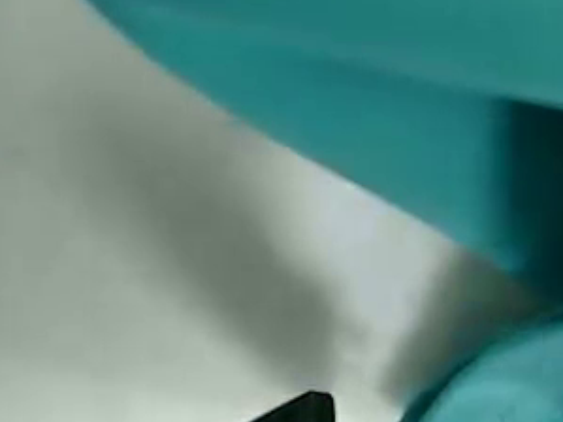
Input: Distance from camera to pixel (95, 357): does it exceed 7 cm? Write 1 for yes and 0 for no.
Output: 1
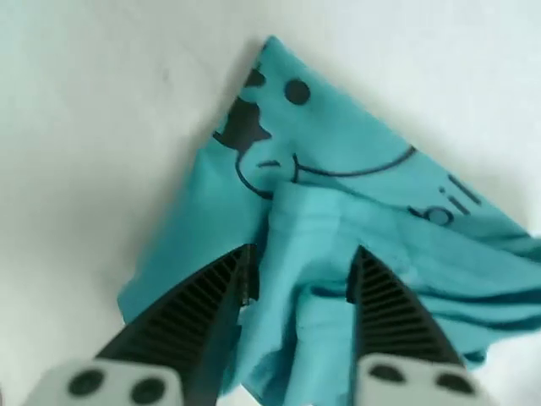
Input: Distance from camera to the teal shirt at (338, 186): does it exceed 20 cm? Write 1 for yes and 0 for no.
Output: 0
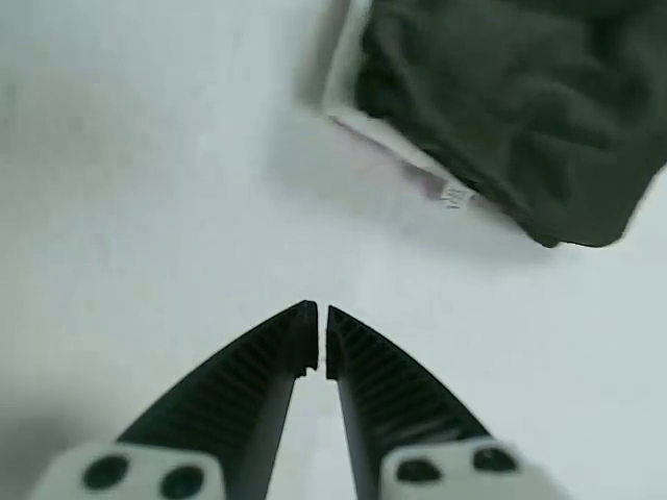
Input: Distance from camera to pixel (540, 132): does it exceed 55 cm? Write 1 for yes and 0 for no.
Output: 0
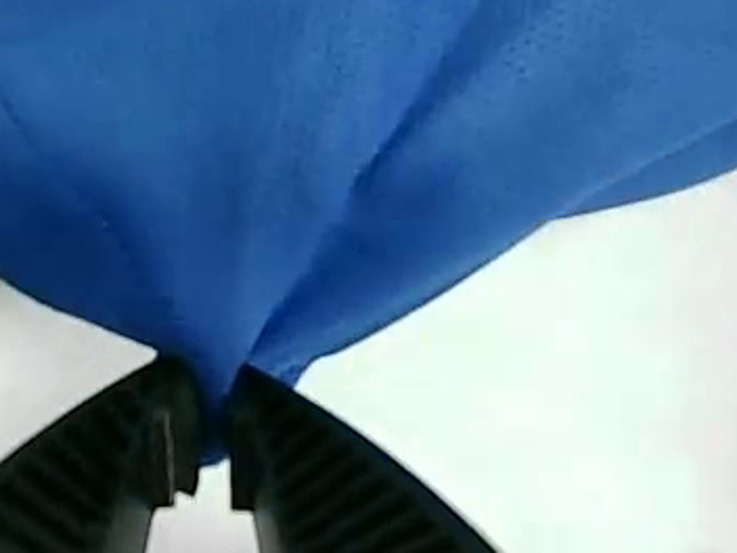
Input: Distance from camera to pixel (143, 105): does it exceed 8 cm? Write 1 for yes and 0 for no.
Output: 1
